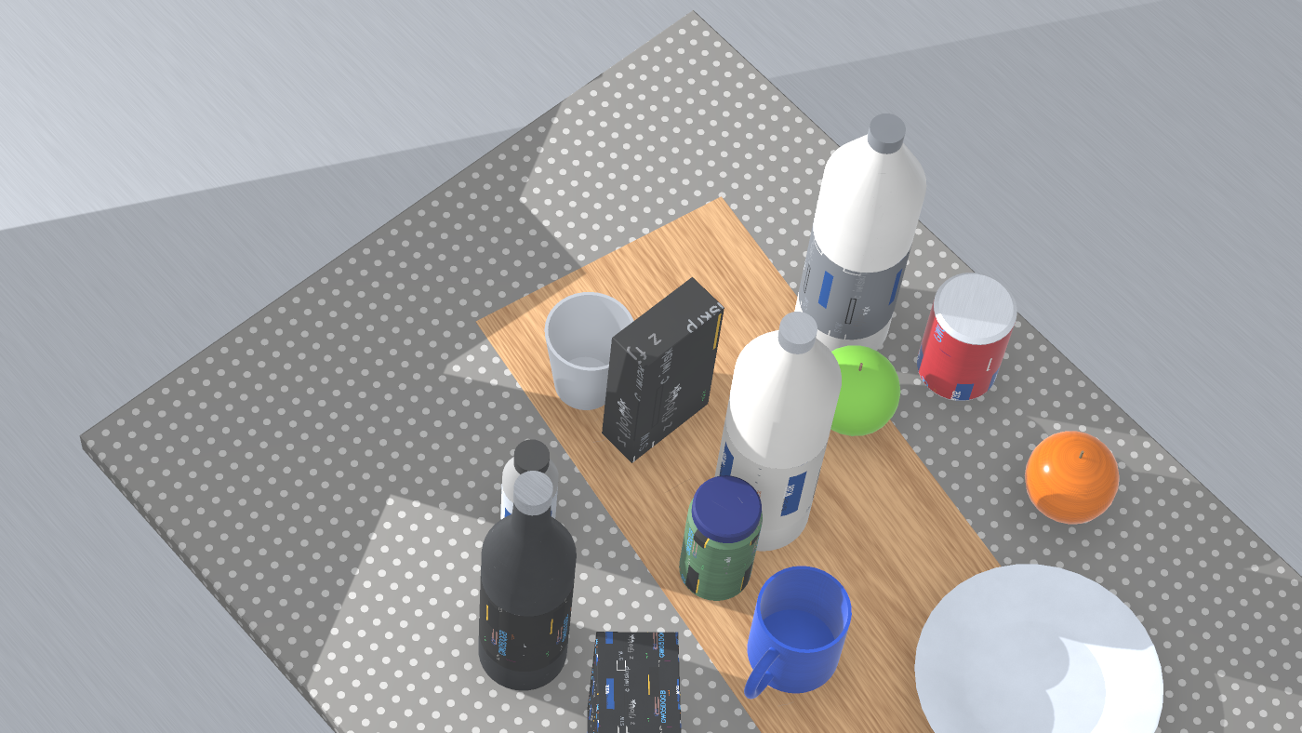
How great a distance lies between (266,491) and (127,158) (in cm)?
126.0

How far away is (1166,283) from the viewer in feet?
12.112

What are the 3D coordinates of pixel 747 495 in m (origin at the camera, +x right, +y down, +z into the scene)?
(0.080, 0.108, 2.412)

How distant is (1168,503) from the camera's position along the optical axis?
2579 millimetres

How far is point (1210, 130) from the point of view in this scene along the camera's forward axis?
3.815m

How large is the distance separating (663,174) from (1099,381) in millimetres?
1069

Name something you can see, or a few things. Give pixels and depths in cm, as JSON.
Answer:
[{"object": "can", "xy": [966, 336], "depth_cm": 252.3}, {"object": "bottle", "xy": [781, 423], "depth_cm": 232.7}]

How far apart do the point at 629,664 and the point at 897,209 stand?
1.482ft

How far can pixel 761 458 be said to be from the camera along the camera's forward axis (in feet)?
7.823

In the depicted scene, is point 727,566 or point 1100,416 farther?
point 1100,416

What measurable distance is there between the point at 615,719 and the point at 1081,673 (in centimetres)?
45.5

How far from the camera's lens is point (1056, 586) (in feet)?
8.238

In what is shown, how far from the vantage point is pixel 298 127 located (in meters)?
3.723

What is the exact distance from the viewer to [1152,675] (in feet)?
8.105

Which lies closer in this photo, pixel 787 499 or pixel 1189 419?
pixel 787 499

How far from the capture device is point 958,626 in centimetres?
249.1

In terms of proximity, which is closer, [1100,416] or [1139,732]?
[1139,732]

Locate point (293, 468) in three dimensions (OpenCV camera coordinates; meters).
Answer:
(-0.315, 0.090, 2.539)
